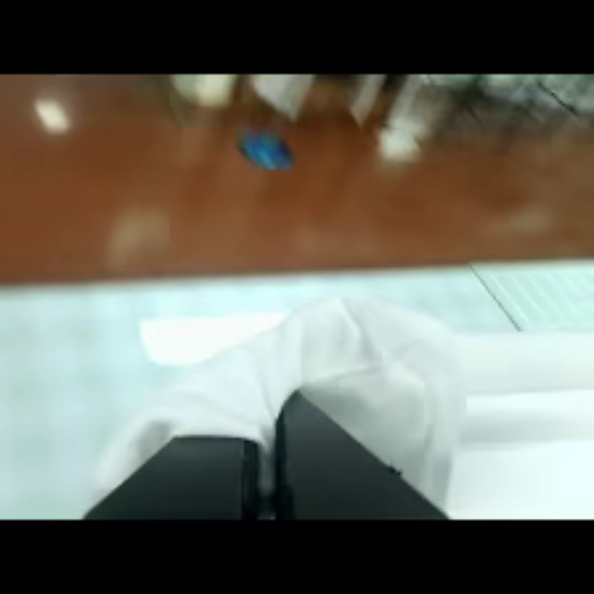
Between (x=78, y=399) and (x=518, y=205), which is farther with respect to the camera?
(x=518, y=205)

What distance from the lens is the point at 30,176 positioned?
0.929m

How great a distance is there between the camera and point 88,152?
1.014 m

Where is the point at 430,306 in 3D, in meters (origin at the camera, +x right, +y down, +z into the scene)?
(0.246, -0.002, 1.017)

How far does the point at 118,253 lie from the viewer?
0.874 metres

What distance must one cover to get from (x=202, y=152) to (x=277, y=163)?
5.49 inches

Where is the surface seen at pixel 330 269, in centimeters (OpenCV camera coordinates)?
(8.4, -6.0, 100.0)

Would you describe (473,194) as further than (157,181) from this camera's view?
Yes

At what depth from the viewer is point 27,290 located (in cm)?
77.8

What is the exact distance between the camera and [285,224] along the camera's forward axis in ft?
3.427

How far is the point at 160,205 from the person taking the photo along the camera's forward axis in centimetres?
97.6

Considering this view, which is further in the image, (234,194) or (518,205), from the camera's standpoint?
(518,205)

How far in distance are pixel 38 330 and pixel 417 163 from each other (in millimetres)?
889

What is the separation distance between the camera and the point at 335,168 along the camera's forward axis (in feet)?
3.995

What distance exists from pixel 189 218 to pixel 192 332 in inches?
8.94

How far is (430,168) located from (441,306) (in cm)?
42.8

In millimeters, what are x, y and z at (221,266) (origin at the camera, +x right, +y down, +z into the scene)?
(-80, -59, 923)

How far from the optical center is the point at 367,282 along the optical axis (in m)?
1.007

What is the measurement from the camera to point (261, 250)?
97.7 centimetres

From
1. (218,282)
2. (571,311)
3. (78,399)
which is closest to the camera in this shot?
(78,399)

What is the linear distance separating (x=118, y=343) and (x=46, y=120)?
1.571ft

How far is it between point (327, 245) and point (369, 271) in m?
0.082

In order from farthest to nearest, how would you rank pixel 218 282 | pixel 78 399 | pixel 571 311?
pixel 571 311 → pixel 218 282 → pixel 78 399
